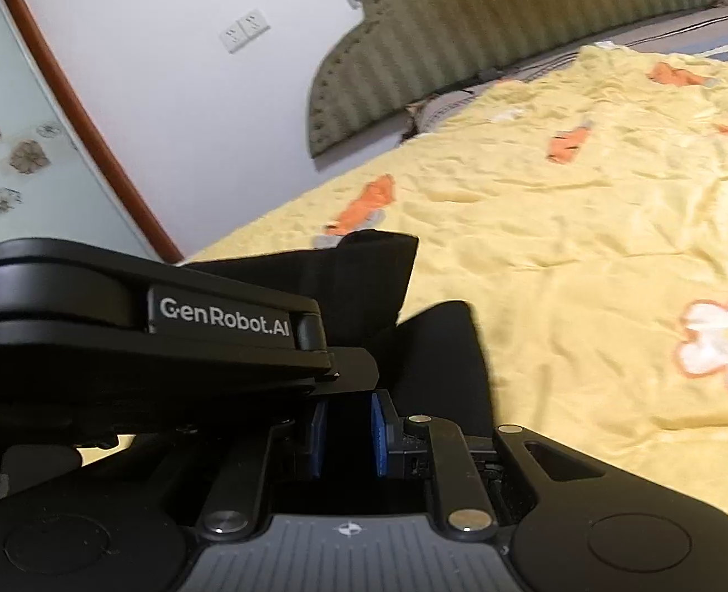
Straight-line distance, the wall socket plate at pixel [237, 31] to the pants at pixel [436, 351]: 144 cm.
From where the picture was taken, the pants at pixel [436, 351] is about 20 cm away.
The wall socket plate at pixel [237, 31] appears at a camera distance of 119 cm.
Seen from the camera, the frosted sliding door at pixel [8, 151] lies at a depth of 99 cm.
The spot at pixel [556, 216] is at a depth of 27 cm.
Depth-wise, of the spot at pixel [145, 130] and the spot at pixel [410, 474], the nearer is the spot at pixel [410, 474].
